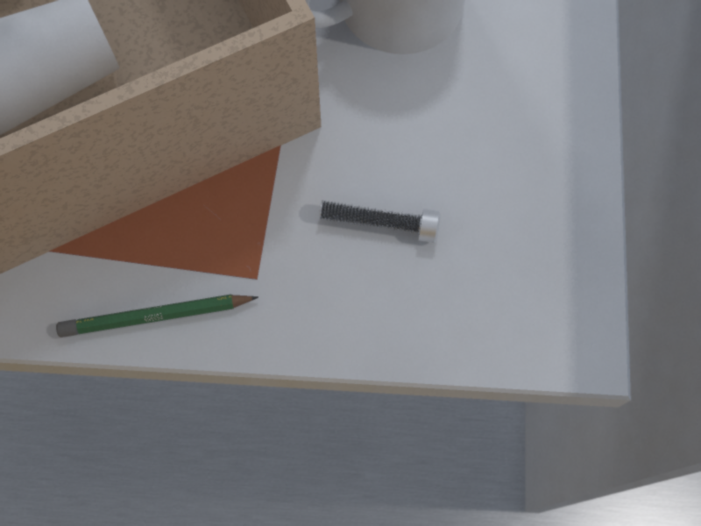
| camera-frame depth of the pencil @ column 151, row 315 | 0.52 m |
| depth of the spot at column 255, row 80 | 0.48 m |
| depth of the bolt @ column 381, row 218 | 0.54 m |
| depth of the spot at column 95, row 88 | 0.57 m |
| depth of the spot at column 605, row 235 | 0.55 m |
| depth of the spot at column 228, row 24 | 0.59 m |
